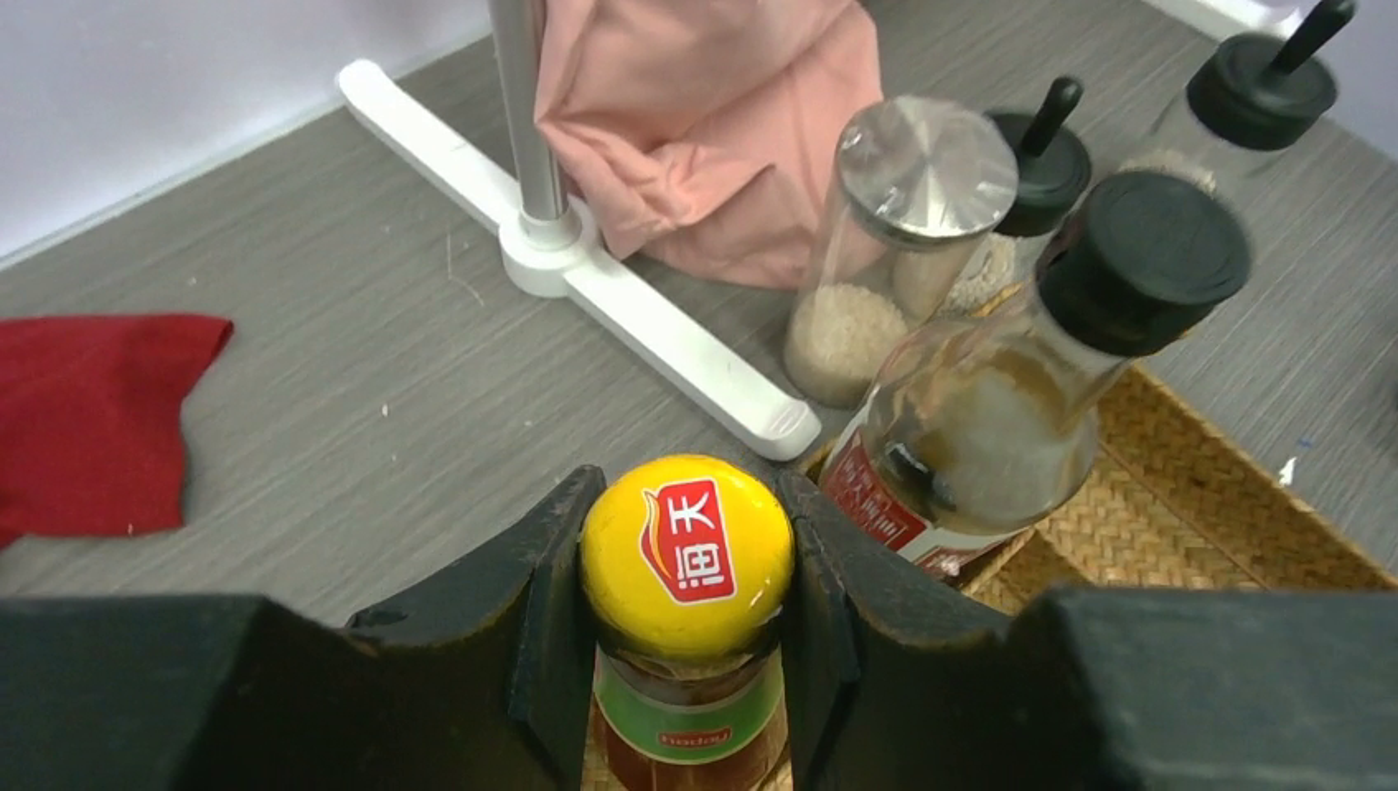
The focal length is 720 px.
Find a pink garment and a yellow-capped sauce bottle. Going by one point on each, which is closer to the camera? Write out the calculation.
Pink garment: pixel (701, 94), depth ~ 33.1 cm
Yellow-capped sauce bottle: pixel (686, 531), depth ~ 10.4 cm
Depths: 10.4 < 33.1
Answer: yellow-capped sauce bottle
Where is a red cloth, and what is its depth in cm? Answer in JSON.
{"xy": [99, 371], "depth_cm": 33.7}
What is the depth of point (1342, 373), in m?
0.41
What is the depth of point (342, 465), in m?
0.36
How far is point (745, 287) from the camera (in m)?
0.42
